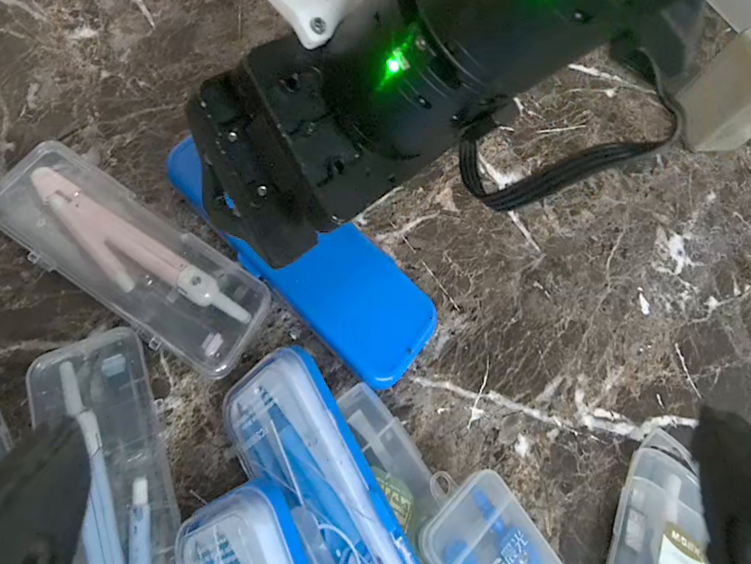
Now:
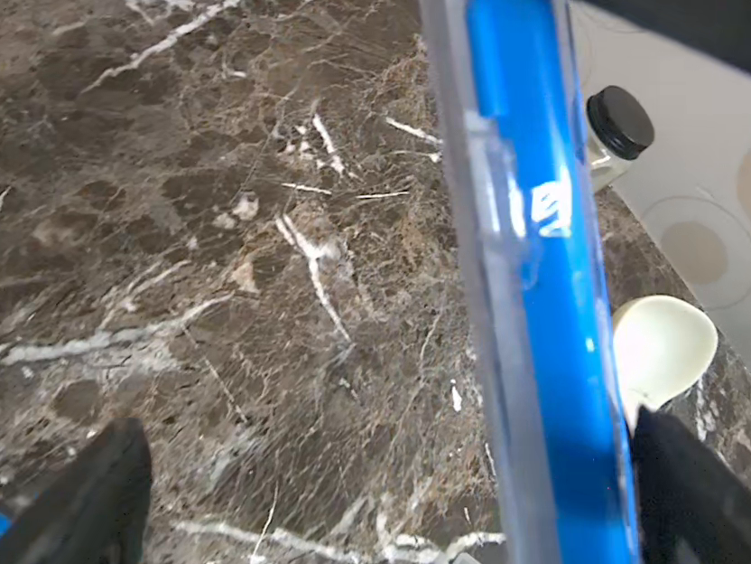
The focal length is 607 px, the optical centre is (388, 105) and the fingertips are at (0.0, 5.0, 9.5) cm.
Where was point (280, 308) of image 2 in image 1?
[478, 224]
